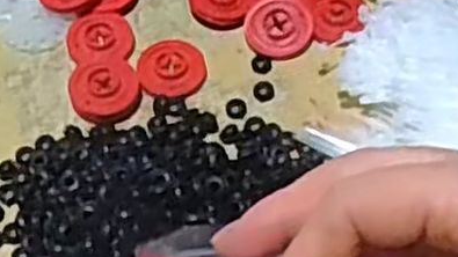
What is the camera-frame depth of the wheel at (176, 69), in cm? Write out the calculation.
Edges: (137, 69), (207, 69)
True size across the line of sight: about 3.3 cm
Size in pixels = 207 - 137 = 70 px
Focal length: about 840 px
Depth = focal length * true size / size in pixels = 840 * 3.3 / 70 = 39.6 cm
